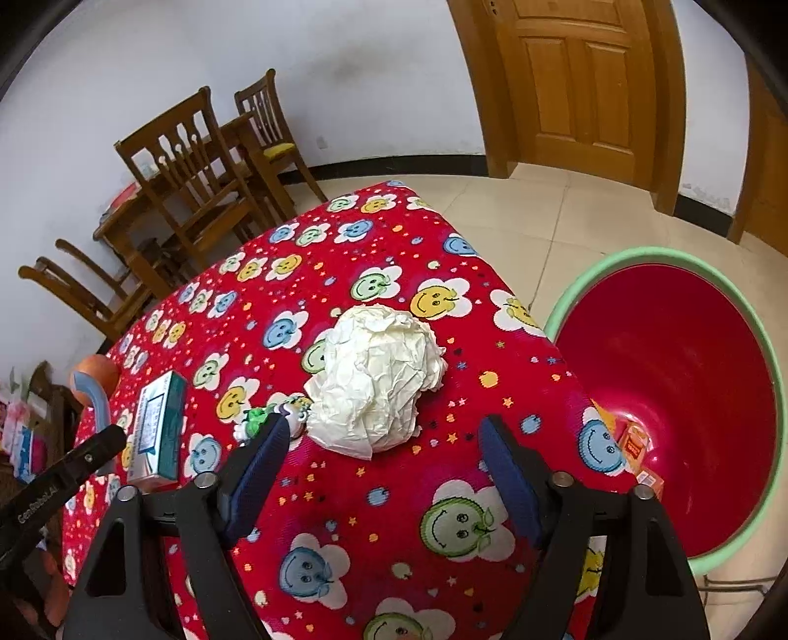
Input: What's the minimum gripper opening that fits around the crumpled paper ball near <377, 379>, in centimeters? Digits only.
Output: 4.3
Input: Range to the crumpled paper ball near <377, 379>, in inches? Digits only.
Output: 4.4
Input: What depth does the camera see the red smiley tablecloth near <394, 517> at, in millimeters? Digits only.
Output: 113
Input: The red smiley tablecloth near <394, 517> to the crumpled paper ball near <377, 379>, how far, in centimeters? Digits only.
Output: 6.1
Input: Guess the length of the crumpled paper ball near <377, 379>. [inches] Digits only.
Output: 2.5
